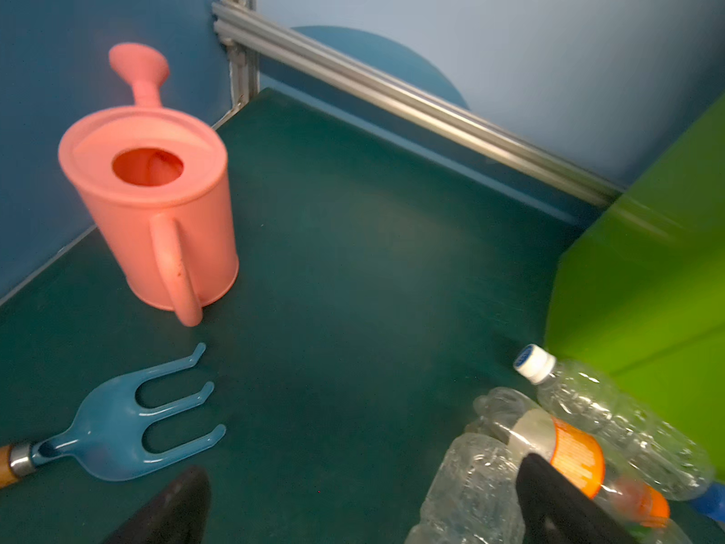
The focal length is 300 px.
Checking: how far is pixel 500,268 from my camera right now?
Approx. 41.4 cm.
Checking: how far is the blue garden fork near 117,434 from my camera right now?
Approx. 19.9 cm.
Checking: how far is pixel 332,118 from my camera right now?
Approx. 51.0 cm.
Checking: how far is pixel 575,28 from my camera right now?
Approx. 38.4 cm.
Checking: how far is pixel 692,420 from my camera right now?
Approx. 27.2 cm.
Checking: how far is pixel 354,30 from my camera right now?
Approx. 45.0 cm.
